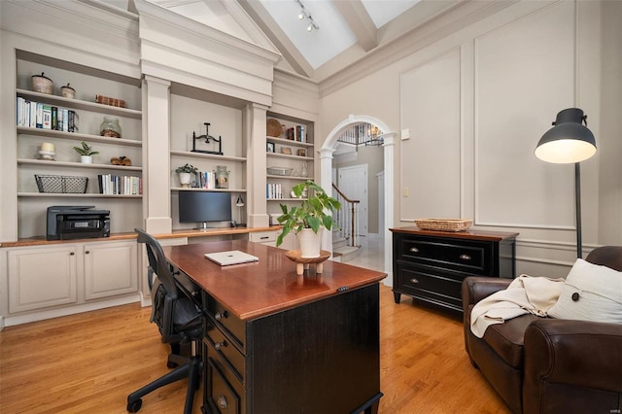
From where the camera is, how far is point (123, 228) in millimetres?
3293

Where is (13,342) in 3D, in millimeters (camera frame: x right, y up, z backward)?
(-2471, -1125, -2166)

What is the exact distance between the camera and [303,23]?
13.6ft

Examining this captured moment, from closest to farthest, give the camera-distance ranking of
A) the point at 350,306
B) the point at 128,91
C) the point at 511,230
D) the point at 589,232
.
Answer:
the point at 350,306 → the point at 589,232 → the point at 511,230 → the point at 128,91

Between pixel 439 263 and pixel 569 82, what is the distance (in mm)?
1907

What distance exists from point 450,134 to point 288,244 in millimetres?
2774

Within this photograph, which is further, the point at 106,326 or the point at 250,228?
the point at 250,228

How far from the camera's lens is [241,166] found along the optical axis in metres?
4.23

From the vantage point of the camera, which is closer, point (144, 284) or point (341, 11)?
point (144, 284)

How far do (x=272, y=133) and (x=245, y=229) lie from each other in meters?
1.80

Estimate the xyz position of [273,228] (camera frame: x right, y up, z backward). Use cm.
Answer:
(-56, -33, -394)

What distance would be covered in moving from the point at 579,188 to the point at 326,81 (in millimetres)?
3745

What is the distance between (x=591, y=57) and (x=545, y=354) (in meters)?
2.46

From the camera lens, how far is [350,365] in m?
1.19

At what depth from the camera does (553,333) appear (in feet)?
3.55

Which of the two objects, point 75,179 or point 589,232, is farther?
point 75,179

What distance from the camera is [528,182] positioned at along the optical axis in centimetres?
245

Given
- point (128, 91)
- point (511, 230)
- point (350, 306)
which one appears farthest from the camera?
point (128, 91)

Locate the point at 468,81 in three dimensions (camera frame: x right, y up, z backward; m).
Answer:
(1.72, 1.37, -2.85)

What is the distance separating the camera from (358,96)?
4074 mm

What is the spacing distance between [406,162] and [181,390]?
3.23 meters

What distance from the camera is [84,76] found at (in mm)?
3047

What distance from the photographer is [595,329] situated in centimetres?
105
